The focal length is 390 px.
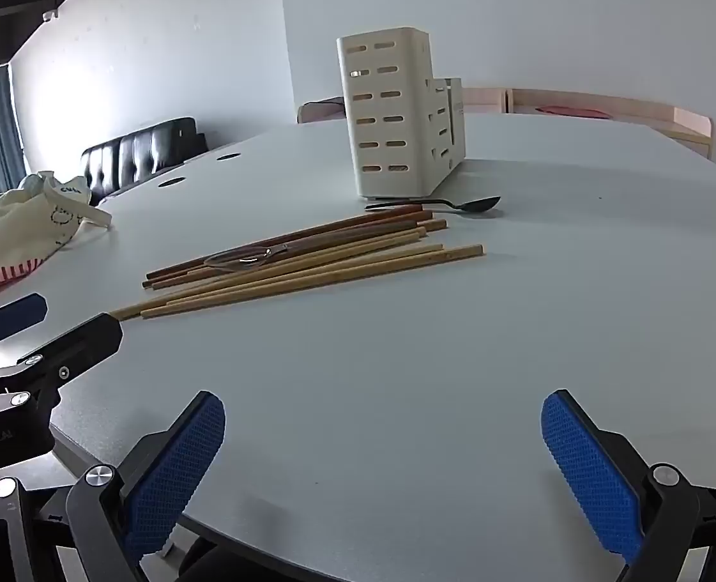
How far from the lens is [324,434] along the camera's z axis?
14.9 cm

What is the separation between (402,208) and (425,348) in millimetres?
190

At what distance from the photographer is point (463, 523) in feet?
0.353

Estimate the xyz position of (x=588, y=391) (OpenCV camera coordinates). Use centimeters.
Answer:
(9.9, 4.4, 14.5)

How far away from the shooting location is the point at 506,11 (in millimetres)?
1278

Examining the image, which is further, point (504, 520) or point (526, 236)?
point (526, 236)

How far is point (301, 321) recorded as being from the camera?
0.223m

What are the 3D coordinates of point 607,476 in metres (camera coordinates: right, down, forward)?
(0.054, 0.042, 0.067)

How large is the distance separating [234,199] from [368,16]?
5.063 ft

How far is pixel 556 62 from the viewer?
51.81 inches

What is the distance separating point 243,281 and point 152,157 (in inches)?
102.97

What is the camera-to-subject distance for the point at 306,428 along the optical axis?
15.3cm

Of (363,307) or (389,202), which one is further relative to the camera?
(389,202)

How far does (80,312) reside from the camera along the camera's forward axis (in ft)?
0.882

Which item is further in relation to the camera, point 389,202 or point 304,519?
point 389,202

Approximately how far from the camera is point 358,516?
4.55 inches

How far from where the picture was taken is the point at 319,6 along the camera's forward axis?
5.057 feet

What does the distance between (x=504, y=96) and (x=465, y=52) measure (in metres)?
0.418

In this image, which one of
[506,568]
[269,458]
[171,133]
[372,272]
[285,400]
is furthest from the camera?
[171,133]

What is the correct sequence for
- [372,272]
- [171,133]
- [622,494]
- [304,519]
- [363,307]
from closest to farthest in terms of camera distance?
1. [622,494]
2. [304,519]
3. [363,307]
4. [372,272]
5. [171,133]

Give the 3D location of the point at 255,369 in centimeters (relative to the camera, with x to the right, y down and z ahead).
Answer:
(-5.1, 3.9, 19.0)

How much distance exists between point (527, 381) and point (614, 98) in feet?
5.749

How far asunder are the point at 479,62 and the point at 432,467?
176.5 centimetres
